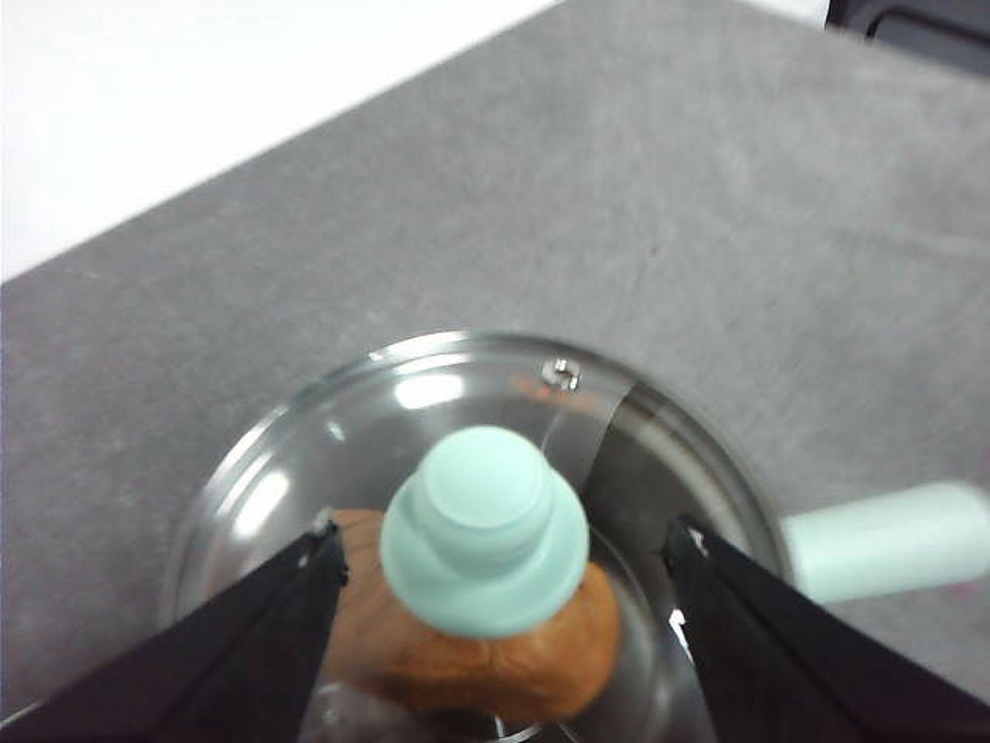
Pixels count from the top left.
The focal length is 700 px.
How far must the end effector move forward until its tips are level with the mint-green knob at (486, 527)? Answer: Approx. 2.2cm.
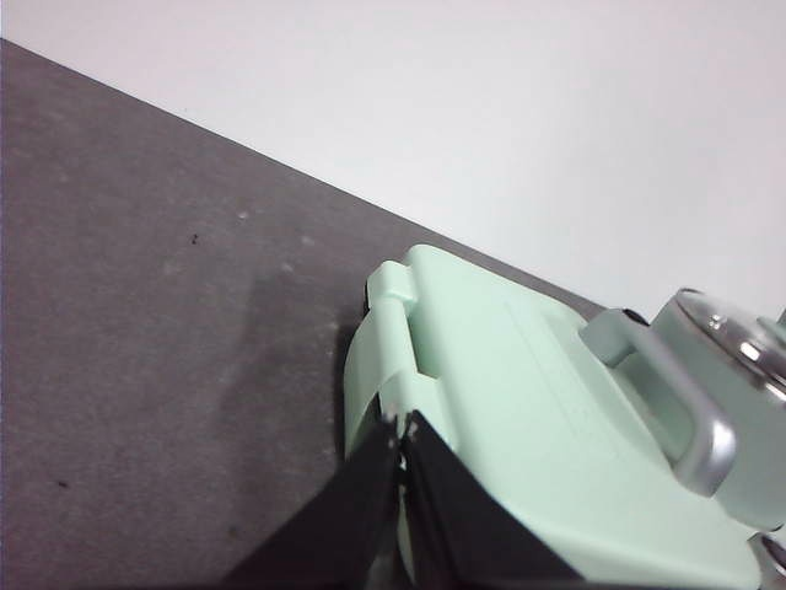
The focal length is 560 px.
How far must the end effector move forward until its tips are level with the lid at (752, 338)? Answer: Approx. 23.9cm.
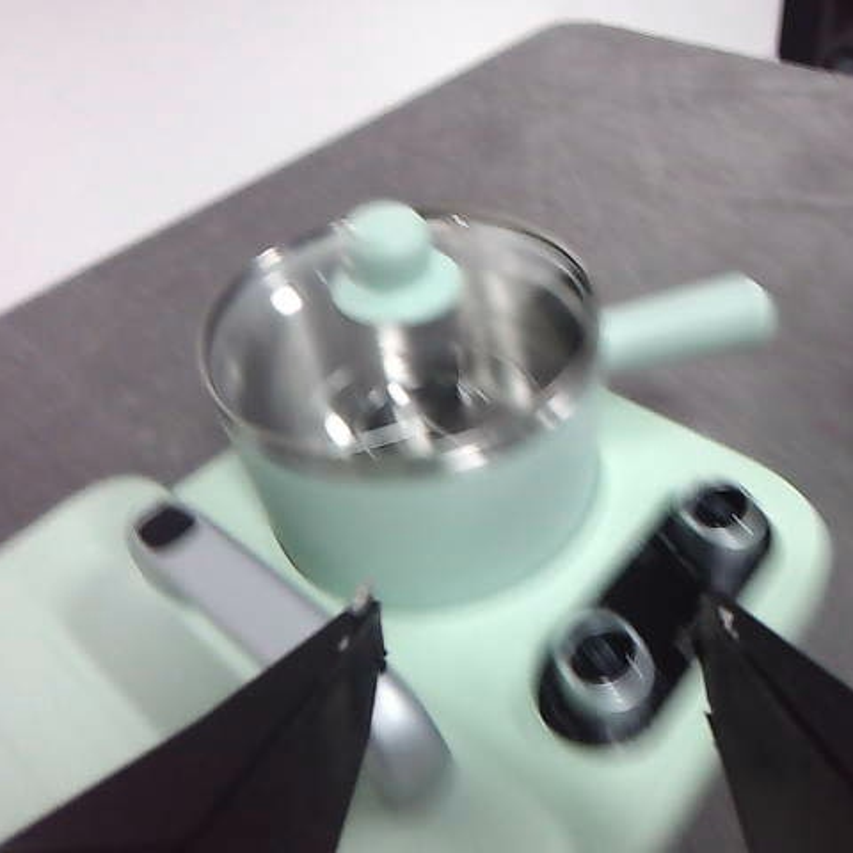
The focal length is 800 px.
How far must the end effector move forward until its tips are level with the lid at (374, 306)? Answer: Approx. 19.2cm.
